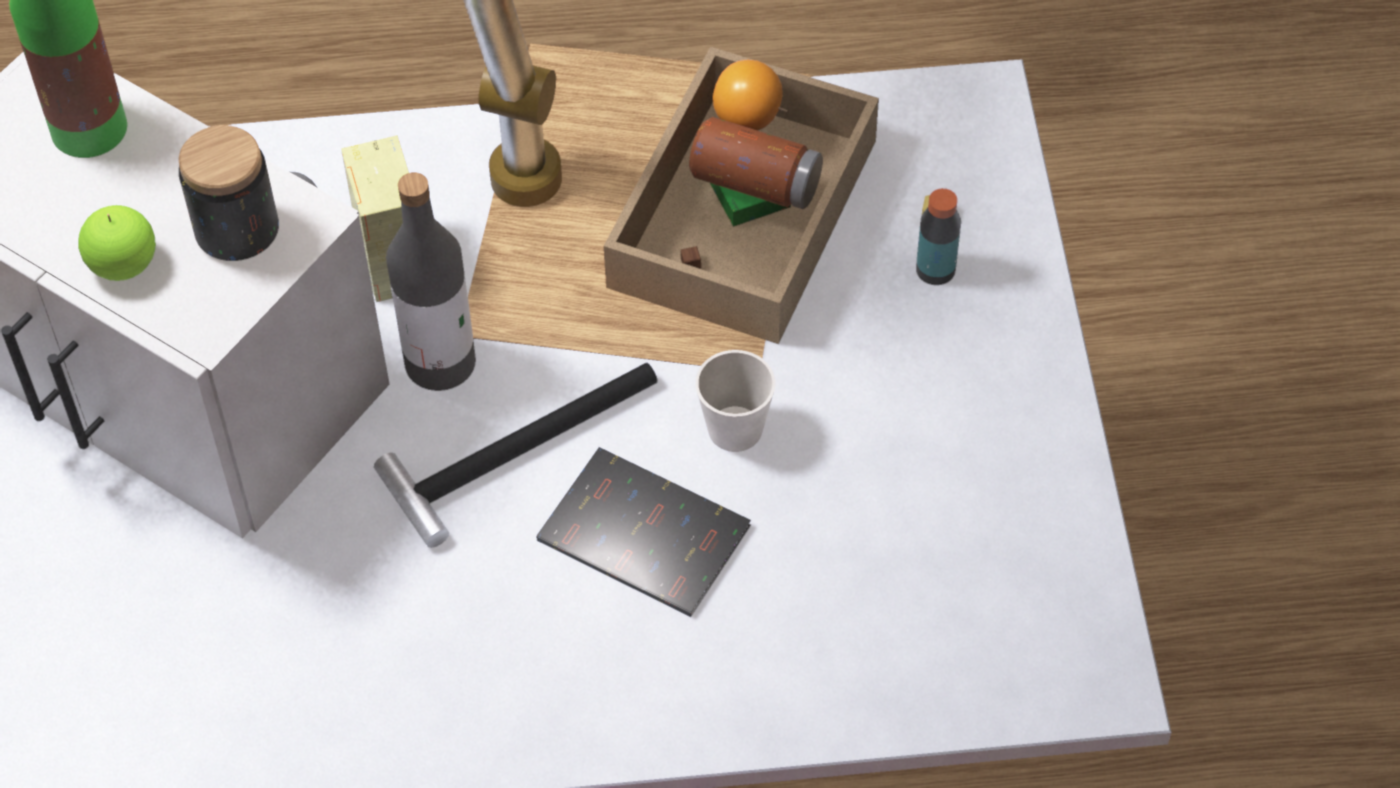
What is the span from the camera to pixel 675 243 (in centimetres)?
295.7

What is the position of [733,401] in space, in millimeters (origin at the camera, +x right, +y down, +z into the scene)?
(35, 8, 2831)

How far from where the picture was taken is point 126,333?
2544 mm

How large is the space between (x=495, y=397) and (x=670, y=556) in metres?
0.27

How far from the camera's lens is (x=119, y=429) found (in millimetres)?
2736

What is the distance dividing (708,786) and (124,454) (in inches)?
27.39

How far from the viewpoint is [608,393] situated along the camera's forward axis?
2.82m

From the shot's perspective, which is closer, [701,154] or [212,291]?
[212,291]

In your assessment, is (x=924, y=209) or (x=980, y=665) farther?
(x=924, y=209)

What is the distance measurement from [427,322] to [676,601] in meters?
0.38

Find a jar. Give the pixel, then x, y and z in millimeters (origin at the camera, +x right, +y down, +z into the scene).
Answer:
(228,193), at (-436, -185, 2505)

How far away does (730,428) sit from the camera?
108.64 inches

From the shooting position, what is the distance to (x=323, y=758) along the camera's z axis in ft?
8.58

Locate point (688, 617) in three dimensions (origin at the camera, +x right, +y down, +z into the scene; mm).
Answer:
(-11, 223, 2701)

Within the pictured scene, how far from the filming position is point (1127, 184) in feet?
12.99

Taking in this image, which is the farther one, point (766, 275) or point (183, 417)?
point (766, 275)

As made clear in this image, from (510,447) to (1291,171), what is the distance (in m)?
1.64

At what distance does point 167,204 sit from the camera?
2.63m
